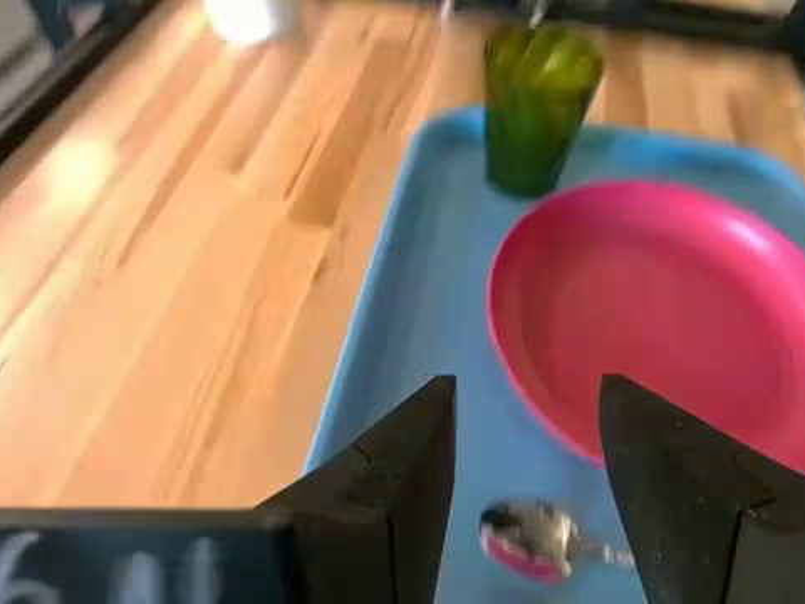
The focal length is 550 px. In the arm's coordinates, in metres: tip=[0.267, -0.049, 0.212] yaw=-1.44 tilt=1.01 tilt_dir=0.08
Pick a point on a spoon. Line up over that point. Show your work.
Spoon: pixel (535, 542)
Where the gripper would land: (469, 599)
Offset right in the image: about 0.035 m
Offset up in the image: about 0.026 m
Image right, in the arm's axes = (cos(yaw), sin(yaw)) = (cos(-1.44), sin(-1.44)) = (0.130, -0.991)
Image up, in the arm's axes = (-sin(yaw), cos(yaw)) = (0.991, 0.130)
Move = offset right * image right + offset up * image up = 0.035 * (0.130, -0.991) + 0.026 * (0.991, 0.130) = (0.030, -0.031) m
Goal = tip + move = (0.267, -0.049) + (0.030, -0.031) = (0.297, -0.080) m
Distance to move = sqrt(0.030^2 + (-0.031)^2) = 0.043 m
Lined up to begin with (within 0.02 m)? 0.043 >= 0.02, so no
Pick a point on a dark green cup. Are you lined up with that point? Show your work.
Dark green cup: pixel (542, 61)
Where the gripper would land: (469, 599)
Offset right in the image: about 0.042 m
Offset up in the image: about 0.351 m
Image right, in the arm's axes = (cos(yaw), sin(yaw)) = (cos(-1.44), sin(-1.44)) = (0.130, -0.991)
Image up, in the arm's axes = (-sin(yaw), cos(yaw)) = (0.991, 0.130)
Move = offset right * image right + offset up * image up = 0.042 * (0.130, -0.991) + 0.351 * (0.991, 0.130) = (0.353, 0.004) m
Goal = tip + move = (0.267, -0.049) + (0.353, 0.004) = (0.620, -0.045) m
Distance to move = sqrt(0.353^2 + 0.004^2) = 0.353 m
Lined up (within 0.02 m)? 0.353 >= 0.02, so no
